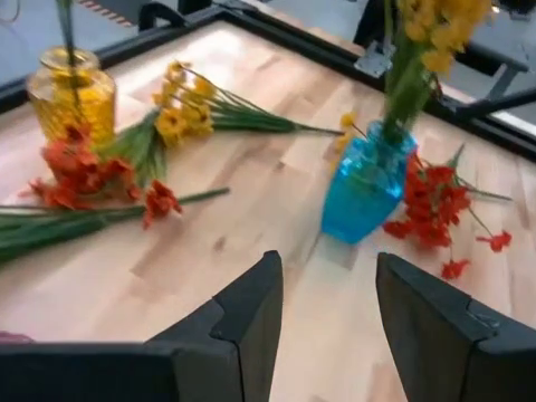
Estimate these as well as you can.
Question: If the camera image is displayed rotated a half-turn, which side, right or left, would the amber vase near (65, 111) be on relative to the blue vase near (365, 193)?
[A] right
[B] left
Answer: [A] right

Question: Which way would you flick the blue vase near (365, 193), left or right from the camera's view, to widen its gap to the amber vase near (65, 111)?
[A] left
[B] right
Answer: [B] right

